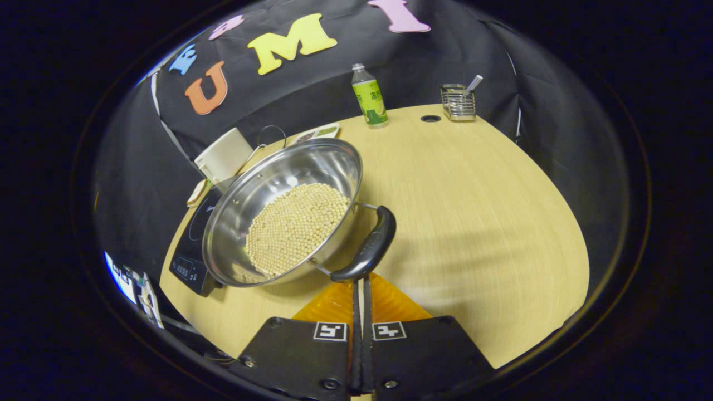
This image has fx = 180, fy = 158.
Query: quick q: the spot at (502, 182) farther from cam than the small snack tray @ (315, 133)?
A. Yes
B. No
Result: B
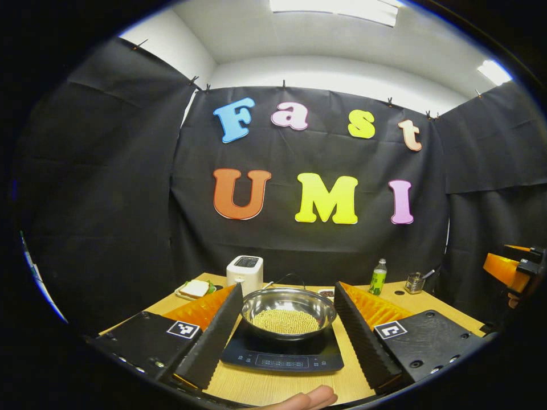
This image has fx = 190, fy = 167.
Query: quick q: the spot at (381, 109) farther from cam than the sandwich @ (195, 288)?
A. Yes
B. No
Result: A
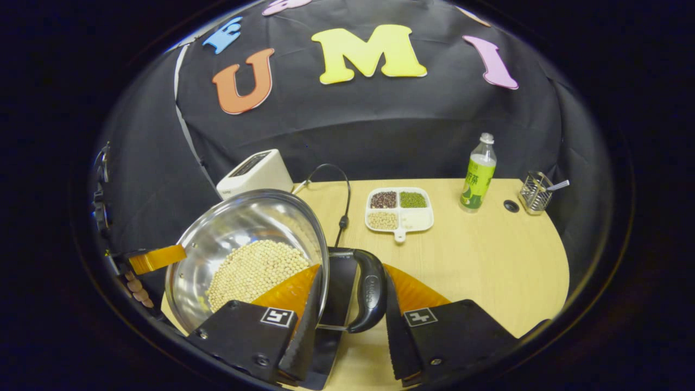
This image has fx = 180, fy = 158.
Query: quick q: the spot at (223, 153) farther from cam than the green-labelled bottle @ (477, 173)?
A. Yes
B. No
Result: A
